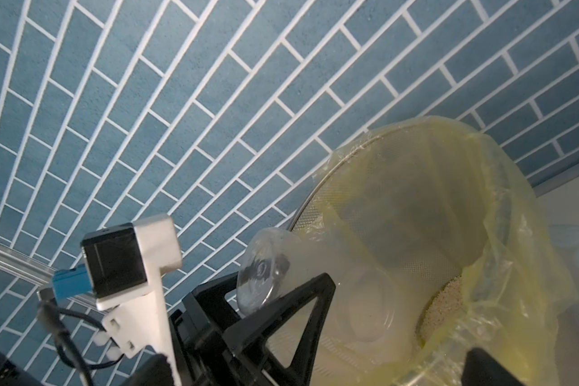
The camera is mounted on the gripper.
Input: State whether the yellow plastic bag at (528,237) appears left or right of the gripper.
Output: right
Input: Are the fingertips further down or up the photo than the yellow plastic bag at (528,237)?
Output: down
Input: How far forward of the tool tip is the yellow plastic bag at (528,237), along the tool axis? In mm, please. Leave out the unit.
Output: 76
